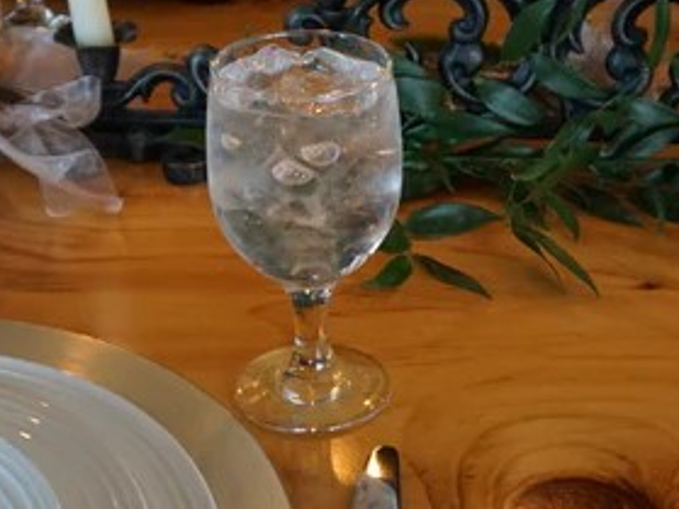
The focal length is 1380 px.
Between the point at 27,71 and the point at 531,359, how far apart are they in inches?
14.9

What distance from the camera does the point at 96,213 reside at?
0.83 metres

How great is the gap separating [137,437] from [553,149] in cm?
33

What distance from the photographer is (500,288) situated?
2.44ft

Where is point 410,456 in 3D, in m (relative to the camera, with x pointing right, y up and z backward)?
(0.03, -0.09, -0.61)

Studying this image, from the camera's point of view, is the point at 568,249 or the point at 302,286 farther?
the point at 568,249

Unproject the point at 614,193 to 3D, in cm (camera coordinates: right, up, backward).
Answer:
(17, 4, -83)

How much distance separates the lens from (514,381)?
66 cm

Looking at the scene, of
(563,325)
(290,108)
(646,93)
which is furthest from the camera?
(646,93)

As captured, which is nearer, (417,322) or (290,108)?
(290,108)

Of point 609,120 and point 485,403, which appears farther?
point 609,120

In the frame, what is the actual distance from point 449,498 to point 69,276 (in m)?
0.27

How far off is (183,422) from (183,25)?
542 millimetres

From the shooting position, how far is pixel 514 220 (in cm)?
77

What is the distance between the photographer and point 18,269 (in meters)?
0.77

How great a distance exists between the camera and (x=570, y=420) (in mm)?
635

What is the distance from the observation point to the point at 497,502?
583mm

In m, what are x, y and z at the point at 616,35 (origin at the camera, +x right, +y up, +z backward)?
(0.16, 0.13, -0.80)

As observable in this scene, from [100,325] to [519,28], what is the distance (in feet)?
0.92

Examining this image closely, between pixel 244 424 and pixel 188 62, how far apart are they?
269mm

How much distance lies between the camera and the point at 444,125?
81 cm

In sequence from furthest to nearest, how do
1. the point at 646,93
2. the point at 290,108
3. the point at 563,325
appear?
the point at 646,93 > the point at 563,325 > the point at 290,108

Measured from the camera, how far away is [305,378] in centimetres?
66
